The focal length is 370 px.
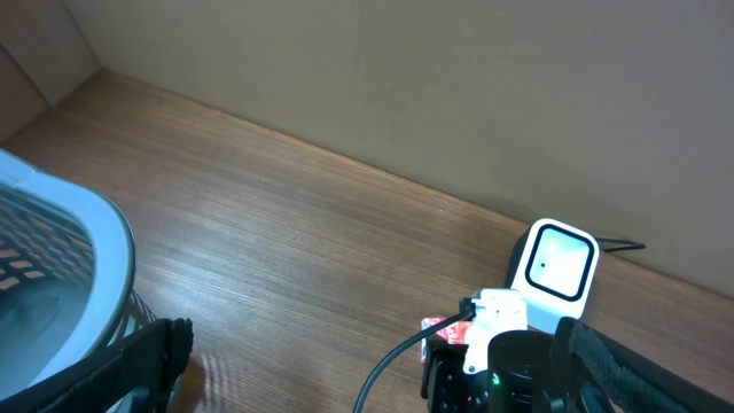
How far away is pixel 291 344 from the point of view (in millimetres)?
452

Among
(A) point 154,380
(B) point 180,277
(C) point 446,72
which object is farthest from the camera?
(B) point 180,277

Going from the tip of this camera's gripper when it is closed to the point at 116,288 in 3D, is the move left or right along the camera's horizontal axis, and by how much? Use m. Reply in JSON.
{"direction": "left", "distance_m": 0.131}

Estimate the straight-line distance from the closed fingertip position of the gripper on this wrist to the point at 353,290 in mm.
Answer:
409

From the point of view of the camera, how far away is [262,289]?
484 mm

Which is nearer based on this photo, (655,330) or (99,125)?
(655,330)

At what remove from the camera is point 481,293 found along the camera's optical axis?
1.166ft

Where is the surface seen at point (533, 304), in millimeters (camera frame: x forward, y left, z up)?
(455, -204, -120)

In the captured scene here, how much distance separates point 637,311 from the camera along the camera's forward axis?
1.708ft

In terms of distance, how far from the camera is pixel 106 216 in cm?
21.4

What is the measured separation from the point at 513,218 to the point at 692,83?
28.2 cm

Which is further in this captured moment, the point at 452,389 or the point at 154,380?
the point at 452,389

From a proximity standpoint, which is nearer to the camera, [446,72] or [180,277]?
[446,72]

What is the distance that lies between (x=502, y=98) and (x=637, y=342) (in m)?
0.377

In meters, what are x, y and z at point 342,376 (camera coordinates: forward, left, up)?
(0.438, 0.030, -0.200)

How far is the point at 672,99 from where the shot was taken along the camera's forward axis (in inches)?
14.35

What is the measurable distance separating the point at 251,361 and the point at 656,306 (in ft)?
1.838

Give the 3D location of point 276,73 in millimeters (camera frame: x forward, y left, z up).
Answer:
(534, 130, 192)

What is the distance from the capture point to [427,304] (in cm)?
49.5

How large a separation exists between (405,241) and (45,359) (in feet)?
1.463

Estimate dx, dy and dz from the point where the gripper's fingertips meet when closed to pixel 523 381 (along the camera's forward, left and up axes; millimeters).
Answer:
(140, -100, -77)

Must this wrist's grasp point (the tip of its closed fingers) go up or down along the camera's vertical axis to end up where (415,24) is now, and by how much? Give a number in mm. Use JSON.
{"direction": "up", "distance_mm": 232}

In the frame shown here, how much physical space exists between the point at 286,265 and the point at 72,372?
445 mm

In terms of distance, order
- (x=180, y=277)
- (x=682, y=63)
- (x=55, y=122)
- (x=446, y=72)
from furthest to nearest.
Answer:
(x=55, y=122) → (x=180, y=277) → (x=446, y=72) → (x=682, y=63)

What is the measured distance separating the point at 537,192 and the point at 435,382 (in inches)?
12.33

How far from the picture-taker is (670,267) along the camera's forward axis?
548 millimetres

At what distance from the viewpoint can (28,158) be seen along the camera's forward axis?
553 millimetres
